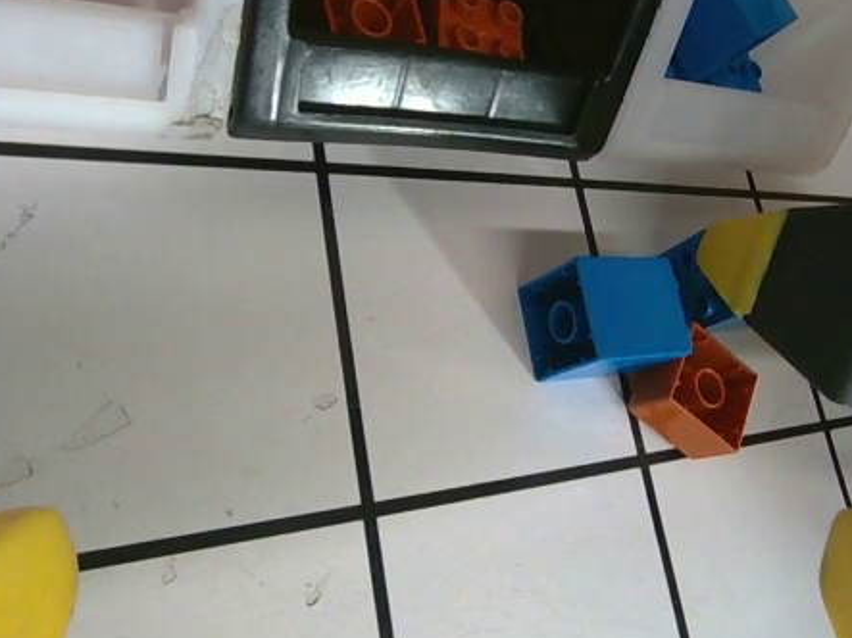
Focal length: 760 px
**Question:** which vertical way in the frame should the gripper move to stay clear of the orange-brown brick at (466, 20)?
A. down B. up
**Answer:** A

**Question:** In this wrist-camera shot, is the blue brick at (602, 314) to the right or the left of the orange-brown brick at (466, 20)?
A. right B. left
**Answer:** A

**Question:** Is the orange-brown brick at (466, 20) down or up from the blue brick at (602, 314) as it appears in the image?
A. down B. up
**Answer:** B

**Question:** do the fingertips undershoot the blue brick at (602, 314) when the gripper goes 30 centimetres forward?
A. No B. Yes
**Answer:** A

